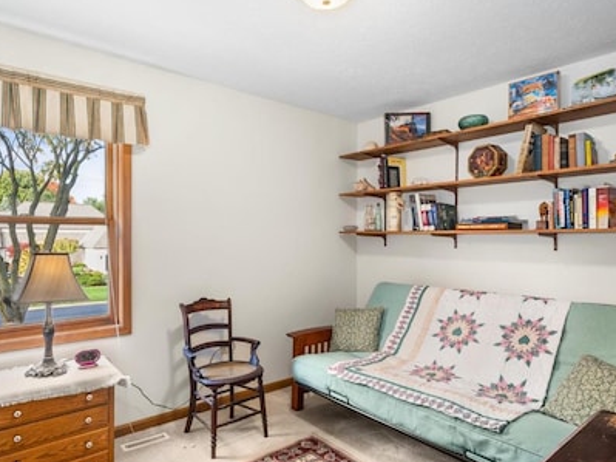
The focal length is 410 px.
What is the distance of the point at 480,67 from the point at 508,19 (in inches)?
24.6

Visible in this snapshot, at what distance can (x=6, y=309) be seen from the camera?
7.74ft

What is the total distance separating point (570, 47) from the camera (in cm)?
264

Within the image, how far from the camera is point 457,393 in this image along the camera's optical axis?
2.39m

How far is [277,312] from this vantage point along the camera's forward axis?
354 centimetres

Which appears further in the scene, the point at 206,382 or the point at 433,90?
the point at 433,90

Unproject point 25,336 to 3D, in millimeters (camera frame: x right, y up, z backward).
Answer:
(-1679, -624, -2328)

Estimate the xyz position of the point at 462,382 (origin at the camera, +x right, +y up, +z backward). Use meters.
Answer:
(0.96, -0.95, -2.61)

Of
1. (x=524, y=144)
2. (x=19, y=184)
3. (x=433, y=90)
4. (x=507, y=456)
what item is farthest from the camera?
(x=433, y=90)

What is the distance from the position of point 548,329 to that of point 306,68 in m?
2.30

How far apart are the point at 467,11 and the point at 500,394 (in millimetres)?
2111

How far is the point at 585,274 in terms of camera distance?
281cm

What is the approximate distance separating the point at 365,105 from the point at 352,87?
485 mm

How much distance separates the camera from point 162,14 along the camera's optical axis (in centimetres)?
218

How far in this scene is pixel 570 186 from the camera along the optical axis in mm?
2903

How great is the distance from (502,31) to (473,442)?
2.21 metres

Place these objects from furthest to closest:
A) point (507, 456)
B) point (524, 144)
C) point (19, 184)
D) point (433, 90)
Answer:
point (433, 90) → point (524, 144) → point (19, 184) → point (507, 456)

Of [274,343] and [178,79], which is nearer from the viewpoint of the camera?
[178,79]

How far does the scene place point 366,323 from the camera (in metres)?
3.28

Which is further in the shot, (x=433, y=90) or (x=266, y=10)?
(x=433, y=90)

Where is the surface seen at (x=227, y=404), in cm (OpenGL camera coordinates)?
(-60, -127, -295)

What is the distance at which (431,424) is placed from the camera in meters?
2.19

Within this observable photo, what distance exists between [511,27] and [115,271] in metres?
2.80
